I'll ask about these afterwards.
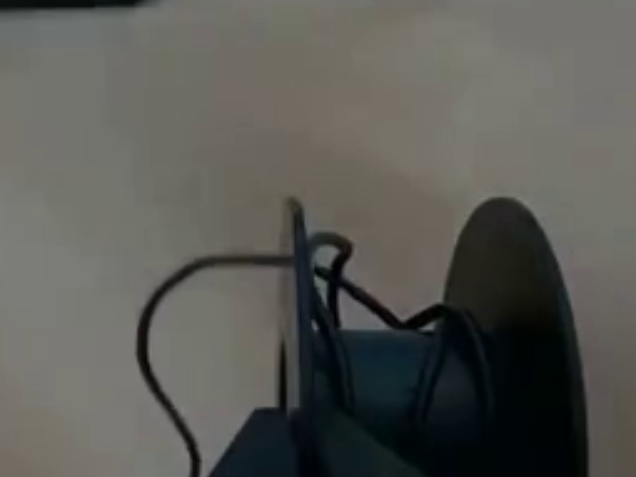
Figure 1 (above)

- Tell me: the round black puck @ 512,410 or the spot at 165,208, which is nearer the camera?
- The round black puck @ 512,410
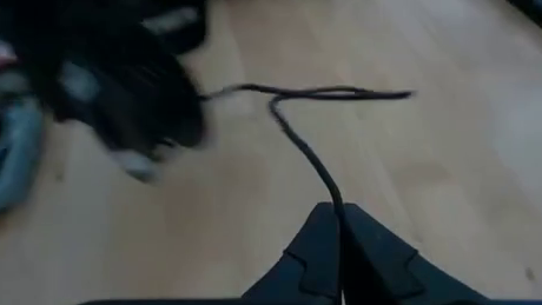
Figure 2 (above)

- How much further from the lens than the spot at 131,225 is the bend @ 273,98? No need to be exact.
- 62 mm
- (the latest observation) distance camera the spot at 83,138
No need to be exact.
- 373 mm
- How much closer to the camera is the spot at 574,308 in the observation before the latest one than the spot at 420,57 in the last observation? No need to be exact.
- 200 mm
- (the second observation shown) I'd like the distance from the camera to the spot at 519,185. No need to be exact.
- 266 mm
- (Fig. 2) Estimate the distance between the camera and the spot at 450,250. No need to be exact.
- 246 mm
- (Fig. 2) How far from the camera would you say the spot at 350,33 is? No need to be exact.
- 408 mm
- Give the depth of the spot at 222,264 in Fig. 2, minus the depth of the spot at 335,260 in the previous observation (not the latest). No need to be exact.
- 77 mm
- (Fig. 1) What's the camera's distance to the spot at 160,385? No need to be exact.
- 202 mm
